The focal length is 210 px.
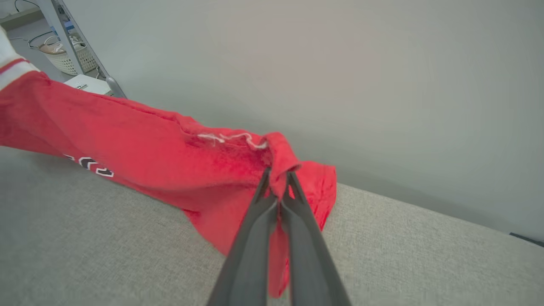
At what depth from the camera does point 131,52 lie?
505 millimetres

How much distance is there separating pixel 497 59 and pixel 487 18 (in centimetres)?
5.0

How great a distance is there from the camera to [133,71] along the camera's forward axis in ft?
1.836

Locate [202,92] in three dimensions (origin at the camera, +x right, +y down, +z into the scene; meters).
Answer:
(-0.159, -0.144, 0.487)

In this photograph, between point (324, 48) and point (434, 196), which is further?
point (434, 196)

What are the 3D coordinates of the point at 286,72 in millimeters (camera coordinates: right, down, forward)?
(27, -137, 352)

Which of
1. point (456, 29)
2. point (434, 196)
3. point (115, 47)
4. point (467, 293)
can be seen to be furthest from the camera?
point (115, 47)

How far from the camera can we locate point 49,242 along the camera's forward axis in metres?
0.200

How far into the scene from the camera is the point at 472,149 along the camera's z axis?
11.74 inches

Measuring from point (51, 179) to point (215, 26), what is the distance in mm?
325

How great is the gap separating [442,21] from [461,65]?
59 millimetres

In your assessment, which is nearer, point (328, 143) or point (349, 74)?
point (349, 74)

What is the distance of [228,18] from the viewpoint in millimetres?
329

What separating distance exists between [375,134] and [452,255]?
0.673 ft

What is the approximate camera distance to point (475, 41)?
21.4cm

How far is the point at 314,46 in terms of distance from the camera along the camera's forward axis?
299 mm

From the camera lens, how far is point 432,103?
0.281m

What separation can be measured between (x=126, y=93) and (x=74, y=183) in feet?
1.749

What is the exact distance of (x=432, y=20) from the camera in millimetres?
220

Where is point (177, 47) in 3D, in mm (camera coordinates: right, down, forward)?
(-193, -220, 424)

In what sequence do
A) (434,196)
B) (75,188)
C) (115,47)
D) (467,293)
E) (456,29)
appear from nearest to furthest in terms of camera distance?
1. (467,293)
2. (456,29)
3. (75,188)
4. (434,196)
5. (115,47)

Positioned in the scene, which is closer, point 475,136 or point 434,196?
point 475,136

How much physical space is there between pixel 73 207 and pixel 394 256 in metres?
0.349
